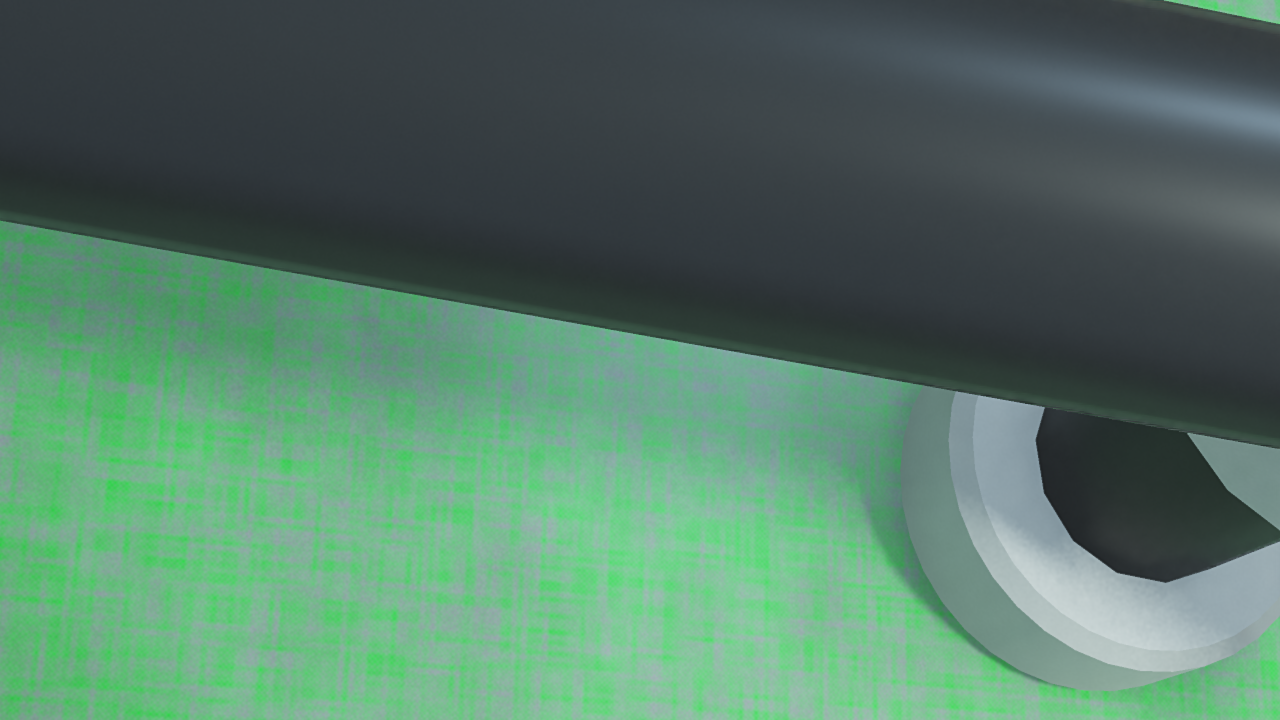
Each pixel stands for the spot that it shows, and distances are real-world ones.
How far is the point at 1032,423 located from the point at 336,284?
0.525 feet

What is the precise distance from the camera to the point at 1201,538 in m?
0.438

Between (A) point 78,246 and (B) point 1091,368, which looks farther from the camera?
(A) point 78,246

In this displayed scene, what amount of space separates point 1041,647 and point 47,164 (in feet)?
0.959

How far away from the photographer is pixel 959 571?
0.476 metres

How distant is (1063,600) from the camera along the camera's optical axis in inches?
18.25

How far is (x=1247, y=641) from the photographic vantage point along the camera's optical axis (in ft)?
1.567

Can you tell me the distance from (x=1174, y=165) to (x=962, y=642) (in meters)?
0.258

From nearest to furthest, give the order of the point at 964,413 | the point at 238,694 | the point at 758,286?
the point at 758,286, the point at 238,694, the point at 964,413

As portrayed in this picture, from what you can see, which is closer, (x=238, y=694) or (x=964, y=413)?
(x=238, y=694)

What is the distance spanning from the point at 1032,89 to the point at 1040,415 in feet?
0.769

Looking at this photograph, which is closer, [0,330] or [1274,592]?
[0,330]

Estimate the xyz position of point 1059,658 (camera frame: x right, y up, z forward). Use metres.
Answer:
(0.094, -0.067, 0.473)

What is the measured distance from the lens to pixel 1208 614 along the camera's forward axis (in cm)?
47.3

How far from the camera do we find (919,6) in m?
0.252

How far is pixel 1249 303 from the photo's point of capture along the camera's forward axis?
0.835 ft

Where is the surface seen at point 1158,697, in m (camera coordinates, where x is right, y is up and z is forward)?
(0.124, -0.081, 0.503)

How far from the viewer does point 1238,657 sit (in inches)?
20.17

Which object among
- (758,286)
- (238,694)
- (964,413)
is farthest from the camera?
(964,413)

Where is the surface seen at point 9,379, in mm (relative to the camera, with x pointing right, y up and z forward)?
(-134, -4, 446)

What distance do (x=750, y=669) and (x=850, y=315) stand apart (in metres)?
0.231

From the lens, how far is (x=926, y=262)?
251 millimetres
